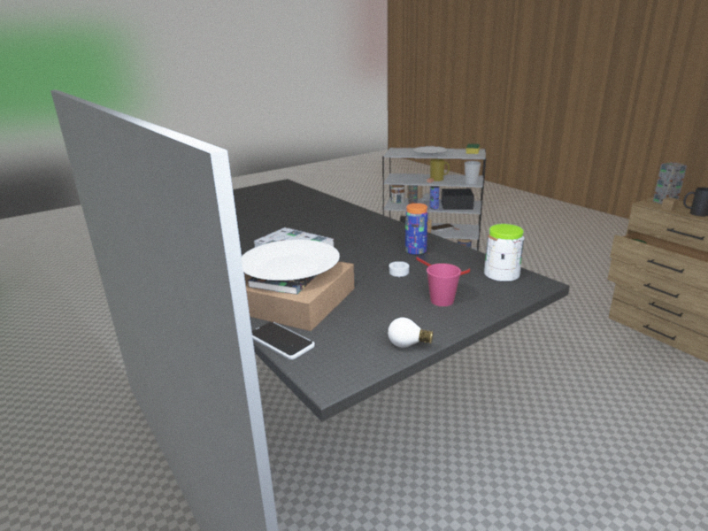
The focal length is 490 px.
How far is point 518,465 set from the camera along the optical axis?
1723mm

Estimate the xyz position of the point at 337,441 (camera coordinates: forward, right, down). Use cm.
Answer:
(185.2, -6.2, 66.7)

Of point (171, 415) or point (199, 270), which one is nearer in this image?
point (199, 270)

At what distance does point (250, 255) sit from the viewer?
3.882 feet

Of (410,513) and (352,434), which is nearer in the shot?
(410,513)

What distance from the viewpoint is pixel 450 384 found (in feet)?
7.016

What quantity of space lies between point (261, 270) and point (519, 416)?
1.330m

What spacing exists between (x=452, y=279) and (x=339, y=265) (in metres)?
0.278

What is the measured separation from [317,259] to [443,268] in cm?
30.5

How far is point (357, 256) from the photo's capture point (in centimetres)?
142.6

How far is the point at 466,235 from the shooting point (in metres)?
2.892

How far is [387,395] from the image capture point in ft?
6.845

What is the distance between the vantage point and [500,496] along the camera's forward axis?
160.5 centimetres

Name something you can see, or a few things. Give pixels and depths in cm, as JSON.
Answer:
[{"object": "plate", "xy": [289, 259], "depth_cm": 119.2}, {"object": "cup", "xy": [442, 285], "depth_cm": 110.9}, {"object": "jar", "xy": [416, 228], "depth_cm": 138.1}]

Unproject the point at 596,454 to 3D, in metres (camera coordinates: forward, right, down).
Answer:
(1.756, 0.871, 0.680)

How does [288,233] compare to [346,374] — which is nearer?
[346,374]

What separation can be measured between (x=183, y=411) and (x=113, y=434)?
946 mm

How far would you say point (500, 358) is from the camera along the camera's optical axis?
2300 mm
